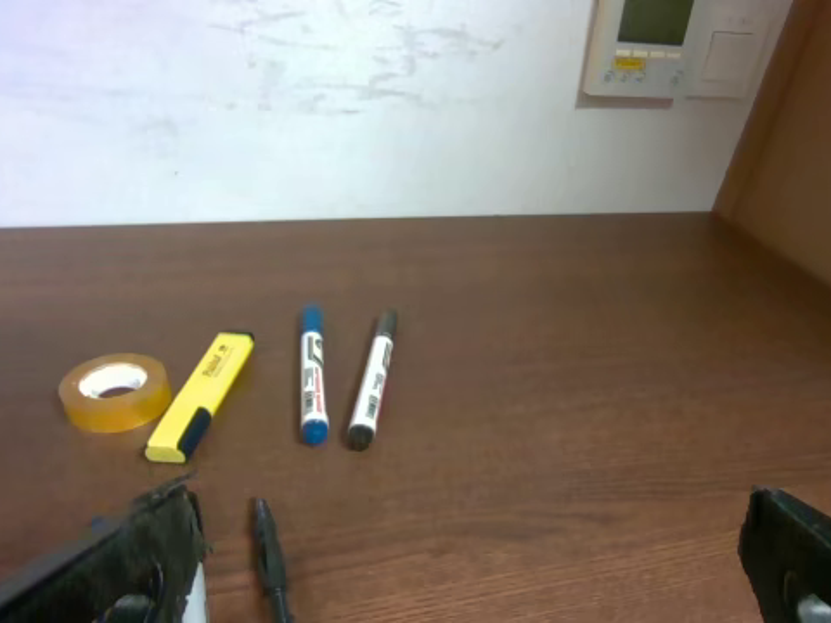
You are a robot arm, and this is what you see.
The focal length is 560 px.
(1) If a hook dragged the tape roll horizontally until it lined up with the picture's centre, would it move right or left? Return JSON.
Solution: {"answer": "right"}
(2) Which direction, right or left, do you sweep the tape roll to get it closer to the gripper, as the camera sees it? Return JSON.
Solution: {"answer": "right"}
